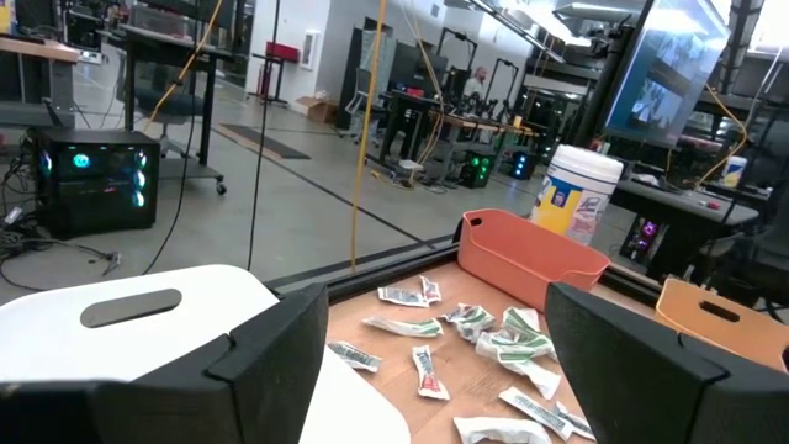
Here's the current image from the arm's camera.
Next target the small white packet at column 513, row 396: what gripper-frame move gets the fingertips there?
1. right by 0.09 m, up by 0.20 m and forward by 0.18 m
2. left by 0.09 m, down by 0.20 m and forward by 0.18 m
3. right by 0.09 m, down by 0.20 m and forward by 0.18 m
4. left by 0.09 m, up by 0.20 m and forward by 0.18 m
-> 3
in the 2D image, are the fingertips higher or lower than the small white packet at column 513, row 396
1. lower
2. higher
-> 2
